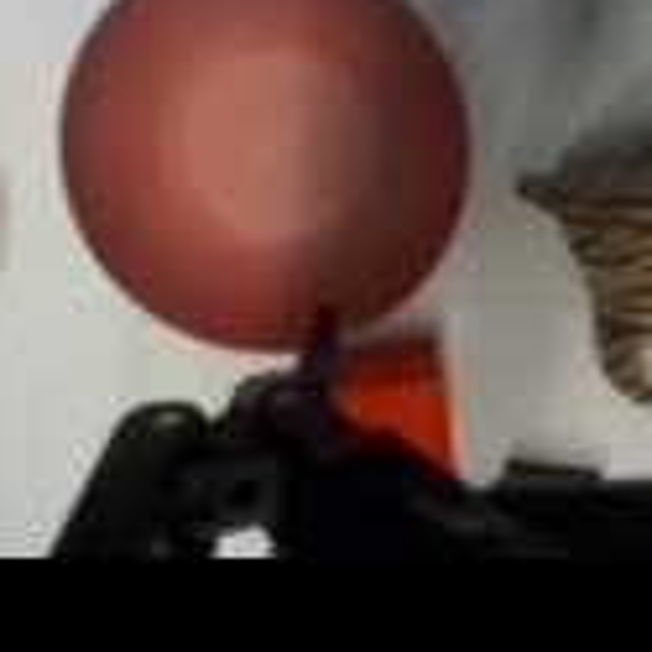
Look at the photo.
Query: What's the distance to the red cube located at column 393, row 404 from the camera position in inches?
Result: 12.3 inches
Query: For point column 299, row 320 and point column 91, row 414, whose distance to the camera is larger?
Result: Point column 91, row 414
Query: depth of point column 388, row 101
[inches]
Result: 11.8 inches
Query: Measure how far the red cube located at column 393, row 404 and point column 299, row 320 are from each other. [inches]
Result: 2.4 inches
